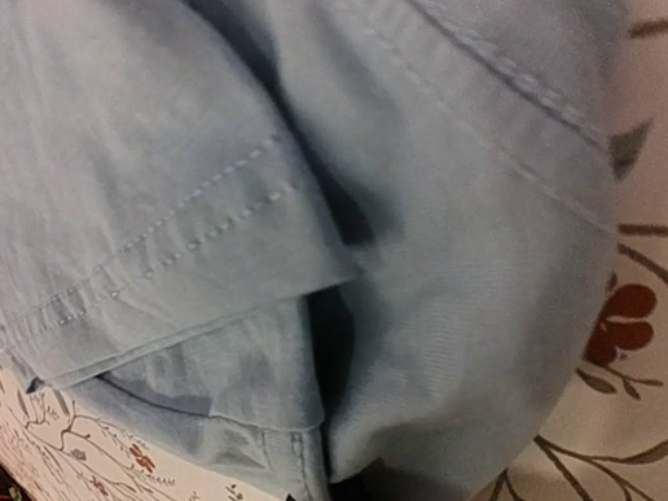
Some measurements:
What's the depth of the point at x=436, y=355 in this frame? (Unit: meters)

0.071m

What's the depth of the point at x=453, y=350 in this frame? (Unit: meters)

0.070m

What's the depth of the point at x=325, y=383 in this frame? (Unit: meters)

0.083m

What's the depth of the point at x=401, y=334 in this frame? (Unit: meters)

0.074m

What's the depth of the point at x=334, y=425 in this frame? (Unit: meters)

0.081m

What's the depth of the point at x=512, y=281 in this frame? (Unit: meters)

0.062m

